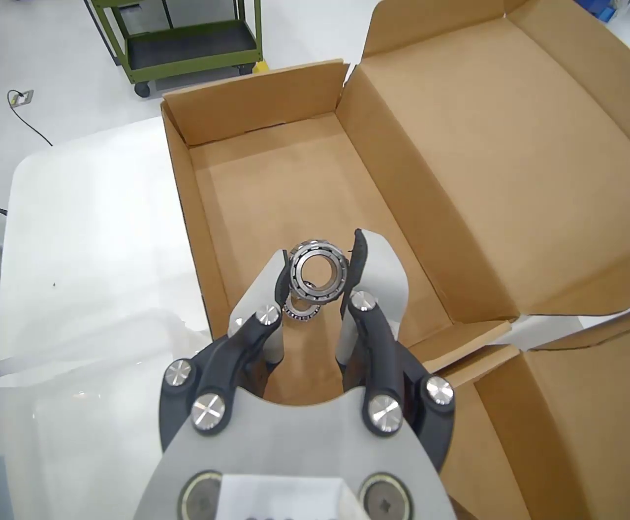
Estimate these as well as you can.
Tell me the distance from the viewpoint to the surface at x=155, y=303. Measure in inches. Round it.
9
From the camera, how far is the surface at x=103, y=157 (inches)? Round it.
11
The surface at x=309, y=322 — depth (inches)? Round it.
9
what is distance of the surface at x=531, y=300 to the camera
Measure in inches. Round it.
7
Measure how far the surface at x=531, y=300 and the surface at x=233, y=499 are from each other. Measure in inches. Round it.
9
